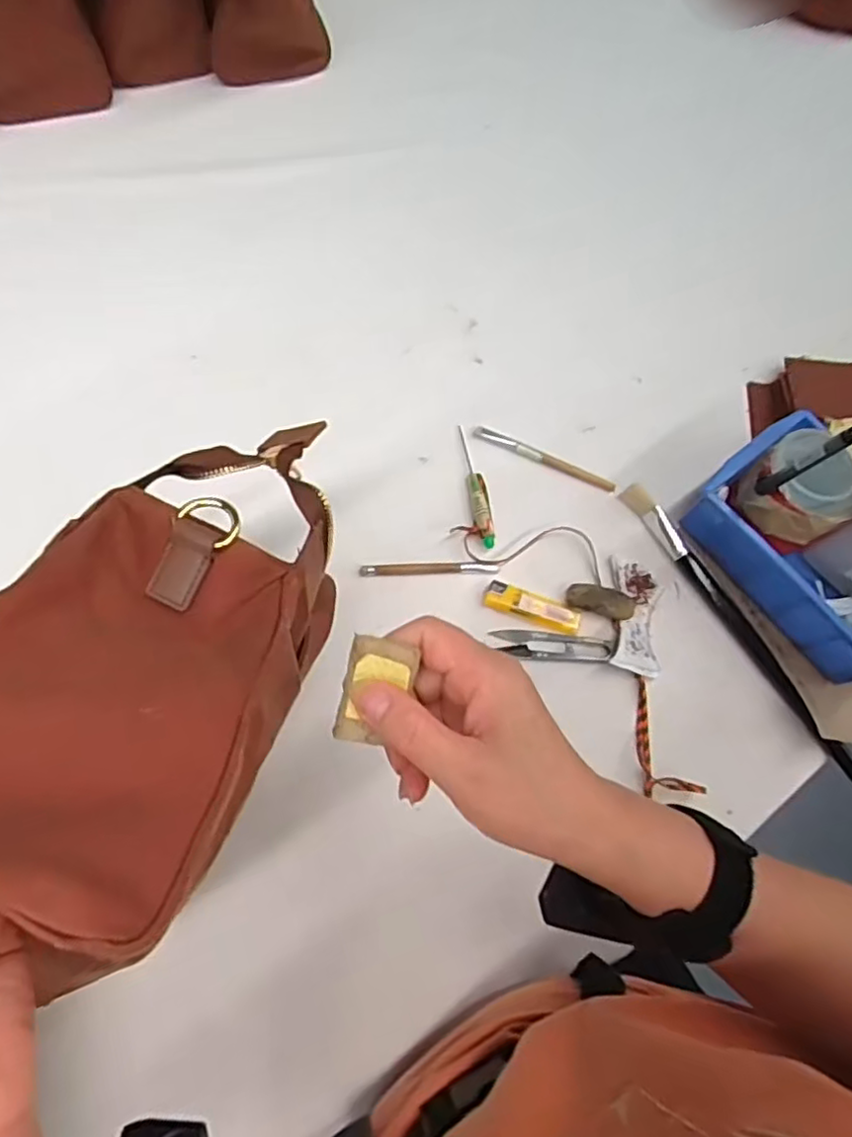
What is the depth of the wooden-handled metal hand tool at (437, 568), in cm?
53.0
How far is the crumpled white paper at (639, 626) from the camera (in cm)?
53.0
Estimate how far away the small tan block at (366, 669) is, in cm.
29.2
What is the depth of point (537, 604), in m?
0.517
